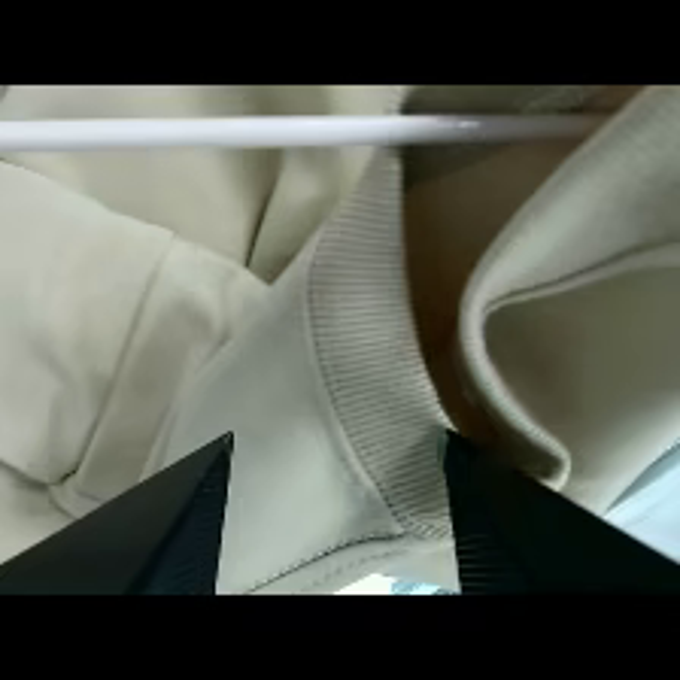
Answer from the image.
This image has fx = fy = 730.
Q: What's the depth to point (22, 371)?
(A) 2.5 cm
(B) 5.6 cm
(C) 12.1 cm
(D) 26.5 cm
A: D
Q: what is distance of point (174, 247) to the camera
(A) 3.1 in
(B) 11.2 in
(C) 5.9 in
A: B
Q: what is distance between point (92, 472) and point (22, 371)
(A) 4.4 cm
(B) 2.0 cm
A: A
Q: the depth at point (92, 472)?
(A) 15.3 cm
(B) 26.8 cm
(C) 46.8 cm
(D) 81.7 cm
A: B
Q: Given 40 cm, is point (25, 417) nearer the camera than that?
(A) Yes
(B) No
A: A
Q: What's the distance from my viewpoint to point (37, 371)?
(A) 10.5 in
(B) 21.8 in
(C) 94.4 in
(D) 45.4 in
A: A
